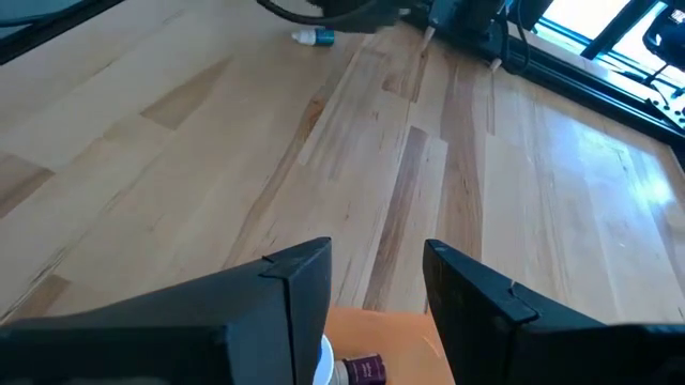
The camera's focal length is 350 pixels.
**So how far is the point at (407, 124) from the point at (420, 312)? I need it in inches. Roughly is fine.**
8 in.

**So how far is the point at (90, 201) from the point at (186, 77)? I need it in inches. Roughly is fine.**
6 in.

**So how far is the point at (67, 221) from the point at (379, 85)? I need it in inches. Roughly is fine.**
12 in.

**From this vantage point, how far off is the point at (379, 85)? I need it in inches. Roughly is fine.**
15 in.

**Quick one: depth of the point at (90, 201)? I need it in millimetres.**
219 mm.

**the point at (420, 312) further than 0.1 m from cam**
Yes.

